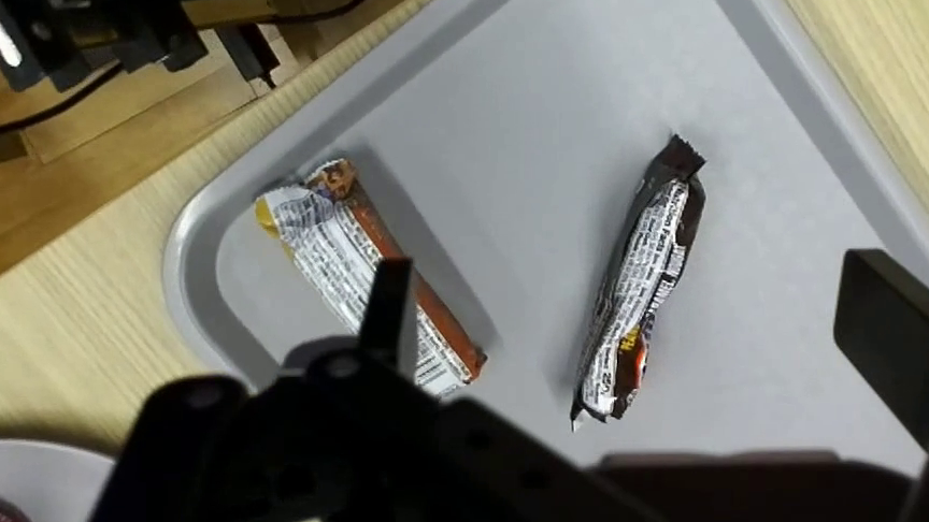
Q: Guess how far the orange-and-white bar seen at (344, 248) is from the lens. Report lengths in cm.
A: approximately 34.1 centimeters
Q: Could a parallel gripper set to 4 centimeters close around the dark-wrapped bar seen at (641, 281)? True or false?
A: true
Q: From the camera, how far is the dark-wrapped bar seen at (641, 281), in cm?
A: approximately 34.4 centimeters
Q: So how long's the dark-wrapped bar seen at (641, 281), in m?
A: approximately 0.130 meters
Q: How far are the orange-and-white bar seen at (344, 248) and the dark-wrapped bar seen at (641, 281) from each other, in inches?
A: approximately 5.1 inches
